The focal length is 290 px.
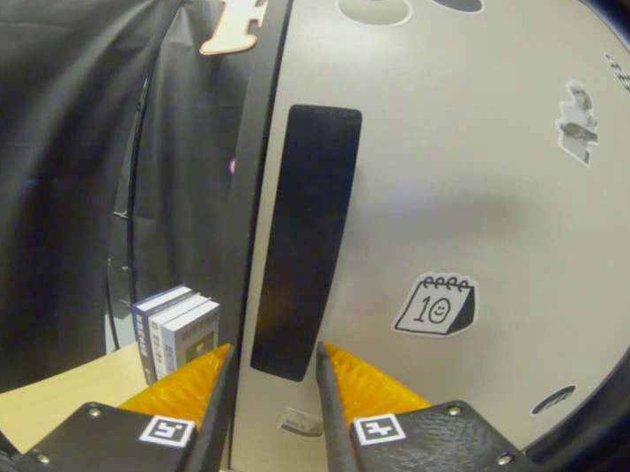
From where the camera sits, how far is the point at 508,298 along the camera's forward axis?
11.4cm

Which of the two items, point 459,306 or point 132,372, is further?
point 132,372

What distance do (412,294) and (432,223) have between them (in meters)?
0.037

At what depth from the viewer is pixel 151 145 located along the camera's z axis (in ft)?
2.122

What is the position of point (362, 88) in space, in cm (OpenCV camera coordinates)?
(2.2, -7.2, 10.8)

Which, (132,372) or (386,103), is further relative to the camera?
(132,372)

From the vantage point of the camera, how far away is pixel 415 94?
104 mm

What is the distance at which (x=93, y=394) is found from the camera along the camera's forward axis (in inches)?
16.09

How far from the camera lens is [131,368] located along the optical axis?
55.0 cm

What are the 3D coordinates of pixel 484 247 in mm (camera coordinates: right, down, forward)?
(75, 5, 112)

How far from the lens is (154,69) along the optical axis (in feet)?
1.930

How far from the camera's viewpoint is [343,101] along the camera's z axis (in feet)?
0.364

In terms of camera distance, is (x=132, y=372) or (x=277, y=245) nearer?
(x=277, y=245)

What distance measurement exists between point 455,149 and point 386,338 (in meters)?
0.102

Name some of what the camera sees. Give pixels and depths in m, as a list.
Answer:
- desk [79, 395]: 0.380 m

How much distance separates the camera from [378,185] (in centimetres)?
11.5

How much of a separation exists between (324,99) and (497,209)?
0.303 feet

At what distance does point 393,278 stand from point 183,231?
2.310 ft
